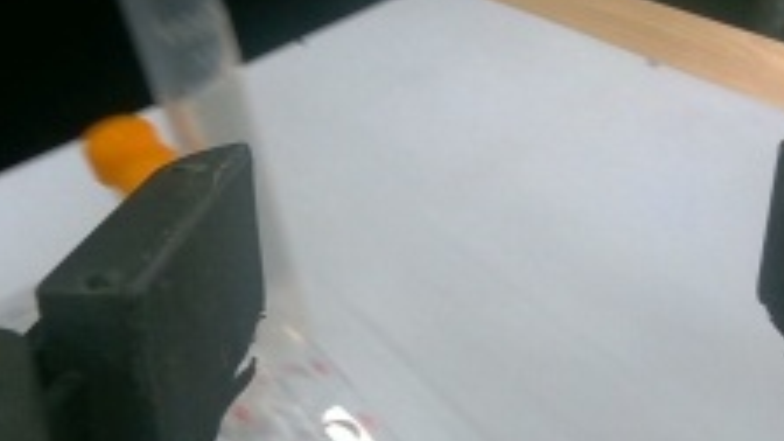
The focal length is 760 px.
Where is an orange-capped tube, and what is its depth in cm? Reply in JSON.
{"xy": [127, 152], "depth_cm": 21.3}
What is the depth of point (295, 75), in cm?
48.3
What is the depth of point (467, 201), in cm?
37.2
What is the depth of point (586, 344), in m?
0.298
